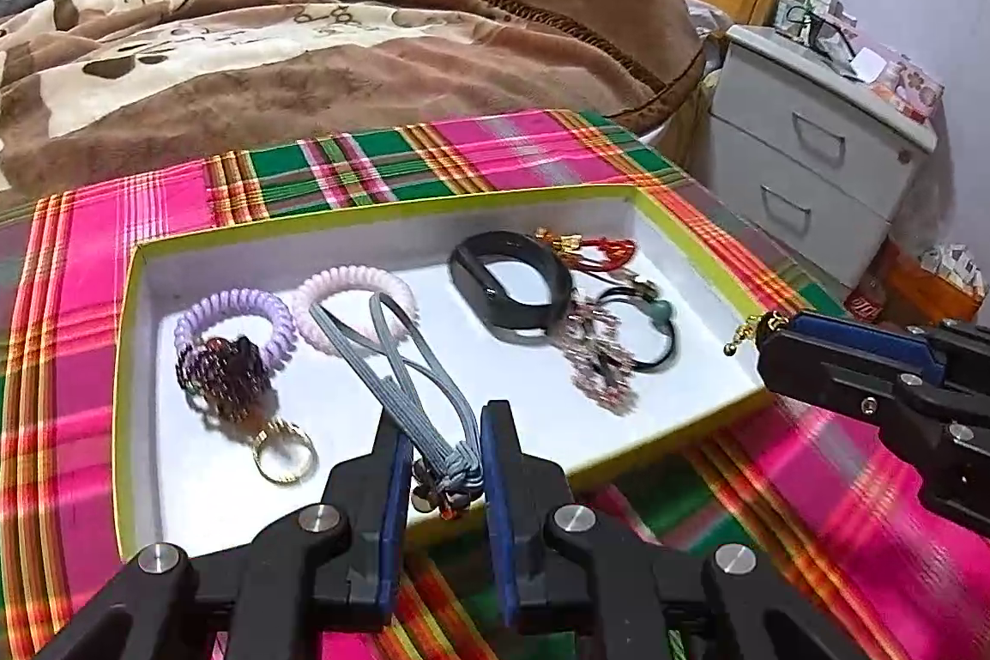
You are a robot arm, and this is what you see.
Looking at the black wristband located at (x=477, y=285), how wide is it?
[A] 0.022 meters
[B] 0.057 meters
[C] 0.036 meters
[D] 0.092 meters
[B]
